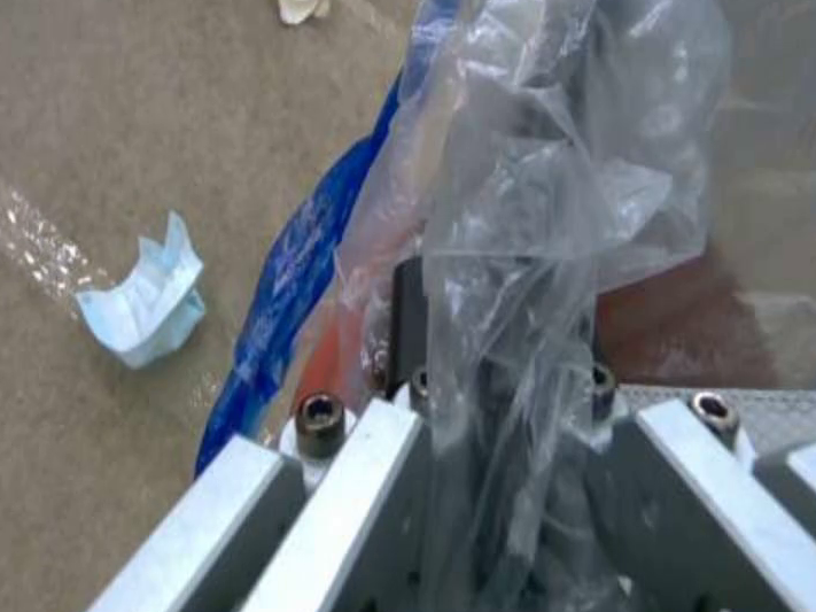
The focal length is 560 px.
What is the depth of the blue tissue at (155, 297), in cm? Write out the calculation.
Actual size ~ 7.9 cm
Edge pixels: (131, 269), (189, 337)
Apparent size = sqrt((189 - 131)**2 + (337 - 269)**2) = 89 px
Distance = focal length * actual size / apparent size = 560 * 7.9 / 89 = 49.7 cm
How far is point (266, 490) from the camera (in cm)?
7.6
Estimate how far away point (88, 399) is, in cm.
44.9
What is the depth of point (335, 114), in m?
0.733
